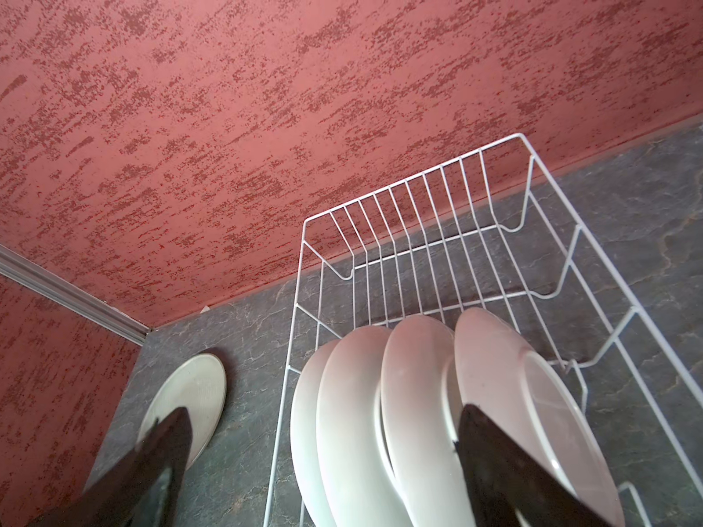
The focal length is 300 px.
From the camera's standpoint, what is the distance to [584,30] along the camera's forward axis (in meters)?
0.38

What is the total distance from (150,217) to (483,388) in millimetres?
561

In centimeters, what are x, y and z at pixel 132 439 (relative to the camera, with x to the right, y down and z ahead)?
(-43.3, 32.3, 54.5)

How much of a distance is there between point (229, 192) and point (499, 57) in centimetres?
42.1

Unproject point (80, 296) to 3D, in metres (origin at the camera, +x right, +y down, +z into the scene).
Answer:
(-0.640, 0.073, 0.633)

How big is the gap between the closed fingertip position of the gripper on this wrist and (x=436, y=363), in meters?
0.18

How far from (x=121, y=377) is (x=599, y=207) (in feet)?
3.30

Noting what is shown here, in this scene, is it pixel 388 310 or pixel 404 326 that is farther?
pixel 388 310

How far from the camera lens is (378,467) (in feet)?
0.73

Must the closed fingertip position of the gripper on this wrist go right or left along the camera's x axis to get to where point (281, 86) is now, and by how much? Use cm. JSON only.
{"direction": "left", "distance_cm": 8.2}

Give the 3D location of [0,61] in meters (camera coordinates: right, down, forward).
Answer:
(-0.433, -0.232, 0.314)

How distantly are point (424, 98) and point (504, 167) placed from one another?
0.619ft

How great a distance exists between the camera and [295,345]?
51.2 cm

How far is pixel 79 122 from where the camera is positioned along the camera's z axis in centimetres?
37.3

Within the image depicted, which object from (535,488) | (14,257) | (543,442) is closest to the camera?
(535,488)

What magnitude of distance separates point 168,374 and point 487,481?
27.49 inches

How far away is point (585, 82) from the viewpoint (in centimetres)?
42.3

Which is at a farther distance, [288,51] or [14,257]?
[14,257]

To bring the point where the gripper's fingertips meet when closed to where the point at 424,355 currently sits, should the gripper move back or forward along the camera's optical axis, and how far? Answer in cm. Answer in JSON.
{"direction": "forward", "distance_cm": 15.6}

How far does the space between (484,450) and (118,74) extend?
1.622 feet

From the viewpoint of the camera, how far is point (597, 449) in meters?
0.26

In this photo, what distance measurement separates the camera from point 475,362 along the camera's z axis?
21.3 cm

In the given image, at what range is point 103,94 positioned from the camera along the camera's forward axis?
0.35 m

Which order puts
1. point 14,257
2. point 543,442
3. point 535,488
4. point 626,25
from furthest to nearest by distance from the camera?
1. point 14,257
2. point 626,25
3. point 543,442
4. point 535,488

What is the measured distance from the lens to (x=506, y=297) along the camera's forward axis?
404 mm

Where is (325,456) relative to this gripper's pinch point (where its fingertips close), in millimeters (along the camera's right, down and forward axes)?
(-10, 82, 121)
